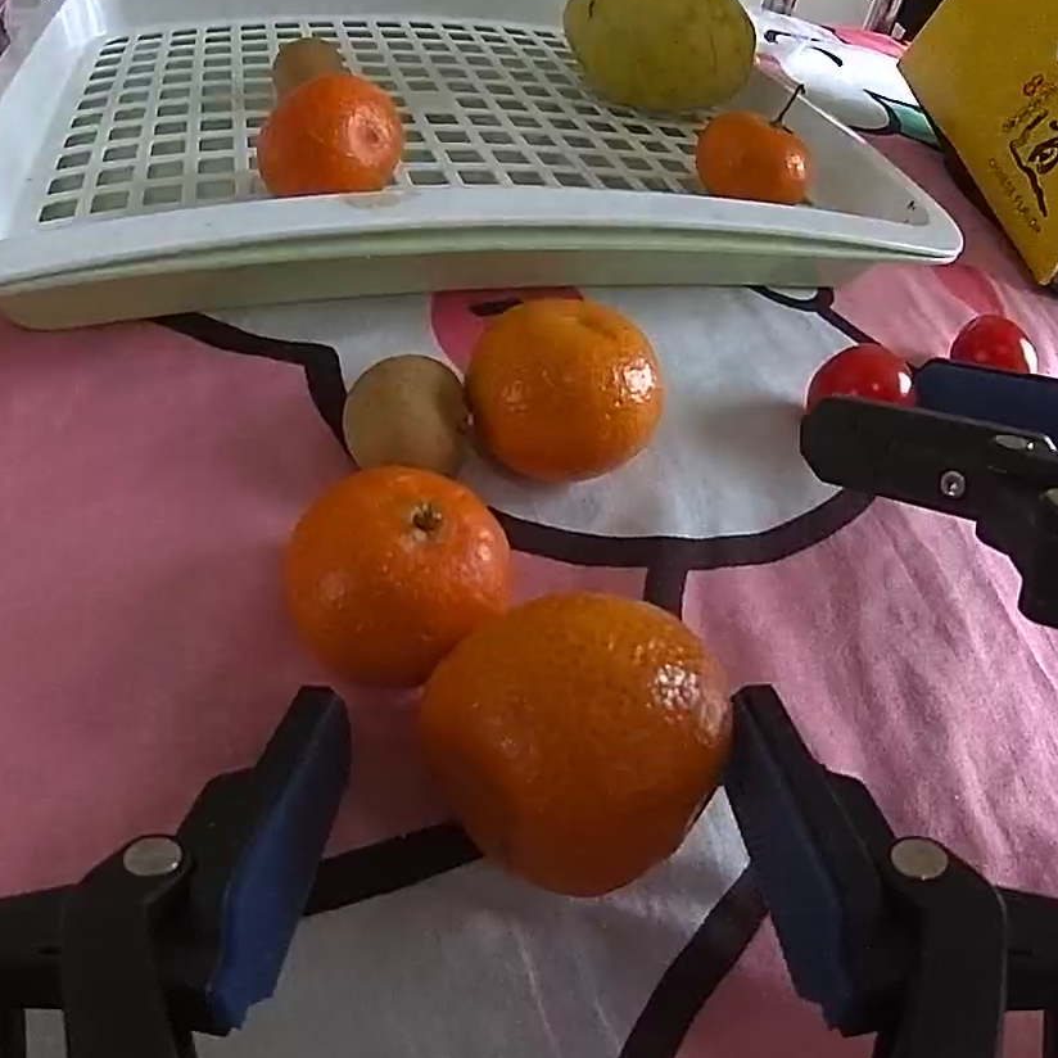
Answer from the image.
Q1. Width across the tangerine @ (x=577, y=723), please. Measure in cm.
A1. about 4.1 centimeters

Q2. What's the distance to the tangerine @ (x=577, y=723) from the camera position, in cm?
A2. about 9.2 centimeters

